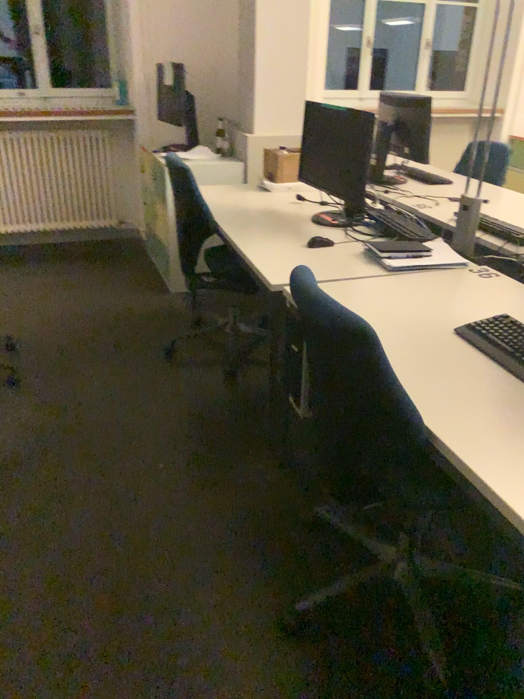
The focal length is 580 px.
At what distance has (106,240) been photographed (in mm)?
4711

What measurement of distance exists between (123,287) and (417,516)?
263cm

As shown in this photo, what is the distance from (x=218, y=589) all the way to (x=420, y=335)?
94cm

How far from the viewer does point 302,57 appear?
3.49 m

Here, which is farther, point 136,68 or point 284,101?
point 136,68

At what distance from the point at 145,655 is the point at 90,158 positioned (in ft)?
12.7

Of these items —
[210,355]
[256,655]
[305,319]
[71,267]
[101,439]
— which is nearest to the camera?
[305,319]

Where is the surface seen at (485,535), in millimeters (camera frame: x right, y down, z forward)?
(741, 637, 1914)

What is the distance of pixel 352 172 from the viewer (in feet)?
8.02

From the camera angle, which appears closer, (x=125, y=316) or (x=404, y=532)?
(x=404, y=532)

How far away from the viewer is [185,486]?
83.0 inches

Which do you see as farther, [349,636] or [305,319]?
[349,636]

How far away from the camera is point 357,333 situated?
1.08m

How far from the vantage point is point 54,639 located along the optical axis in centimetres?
155

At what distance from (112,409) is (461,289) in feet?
5.00

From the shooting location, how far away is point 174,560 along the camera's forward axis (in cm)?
180

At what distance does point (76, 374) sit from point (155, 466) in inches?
33.1

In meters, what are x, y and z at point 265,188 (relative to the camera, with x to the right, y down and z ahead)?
(0.02, -0.87, 3.30)

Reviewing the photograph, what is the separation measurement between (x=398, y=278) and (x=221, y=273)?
102 centimetres

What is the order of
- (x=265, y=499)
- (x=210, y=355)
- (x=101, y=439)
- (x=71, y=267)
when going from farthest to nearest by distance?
(x=71, y=267), (x=210, y=355), (x=101, y=439), (x=265, y=499)

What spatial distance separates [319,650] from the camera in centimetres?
153

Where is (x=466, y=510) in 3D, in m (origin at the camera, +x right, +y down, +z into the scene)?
(0.72, 0.59, 2.04)

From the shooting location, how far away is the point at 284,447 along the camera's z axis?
232cm
